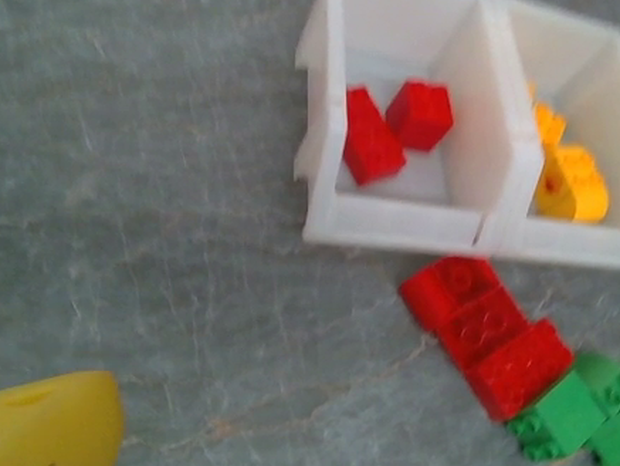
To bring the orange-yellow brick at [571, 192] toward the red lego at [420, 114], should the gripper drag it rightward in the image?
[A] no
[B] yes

A

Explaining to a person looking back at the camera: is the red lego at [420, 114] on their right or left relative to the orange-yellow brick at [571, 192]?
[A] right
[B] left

A

